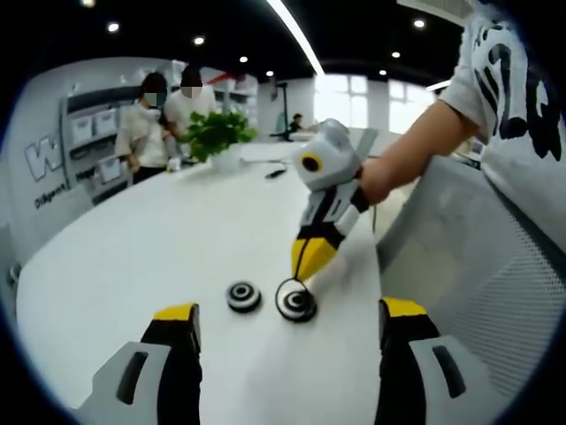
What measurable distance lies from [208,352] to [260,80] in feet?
18.351

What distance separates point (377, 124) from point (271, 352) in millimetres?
5195

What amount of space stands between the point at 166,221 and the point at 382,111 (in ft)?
17.080

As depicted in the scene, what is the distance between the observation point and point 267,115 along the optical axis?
4.502 m

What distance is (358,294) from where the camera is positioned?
8.77 inches

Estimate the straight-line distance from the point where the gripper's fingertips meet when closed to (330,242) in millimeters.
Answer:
95

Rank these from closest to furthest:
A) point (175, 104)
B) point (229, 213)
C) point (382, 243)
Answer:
point (382, 243) → point (229, 213) → point (175, 104)

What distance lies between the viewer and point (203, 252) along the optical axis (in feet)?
1.026

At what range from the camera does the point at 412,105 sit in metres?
3.473

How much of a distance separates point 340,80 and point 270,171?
4797mm

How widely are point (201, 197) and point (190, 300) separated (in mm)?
410

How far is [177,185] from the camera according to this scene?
0.716 metres

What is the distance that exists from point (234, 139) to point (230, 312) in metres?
0.733

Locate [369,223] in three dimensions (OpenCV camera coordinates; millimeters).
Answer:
(178, 12, 380)

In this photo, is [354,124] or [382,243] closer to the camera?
[382,243]

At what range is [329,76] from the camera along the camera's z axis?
12.653 ft

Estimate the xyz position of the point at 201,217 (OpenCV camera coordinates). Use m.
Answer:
(-0.214, -0.002, 0.437)

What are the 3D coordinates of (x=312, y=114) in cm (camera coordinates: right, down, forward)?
(67.4, -268.6, 434.3)

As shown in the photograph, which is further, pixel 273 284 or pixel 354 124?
pixel 354 124

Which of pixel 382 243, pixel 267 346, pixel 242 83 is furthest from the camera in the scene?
pixel 242 83

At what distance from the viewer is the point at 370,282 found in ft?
0.784

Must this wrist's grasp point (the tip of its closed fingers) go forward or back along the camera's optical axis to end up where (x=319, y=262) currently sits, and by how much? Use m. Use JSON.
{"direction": "forward", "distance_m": 0.075}

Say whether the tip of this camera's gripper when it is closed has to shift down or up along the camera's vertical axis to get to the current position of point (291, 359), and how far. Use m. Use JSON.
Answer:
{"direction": "down", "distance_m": 0.084}

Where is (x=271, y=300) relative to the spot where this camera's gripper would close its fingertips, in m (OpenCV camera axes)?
(-0.023, 0.046, 0.108)

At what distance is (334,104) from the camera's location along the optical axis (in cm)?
411.4

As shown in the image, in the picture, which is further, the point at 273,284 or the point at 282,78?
the point at 282,78

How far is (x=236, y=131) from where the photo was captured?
728mm
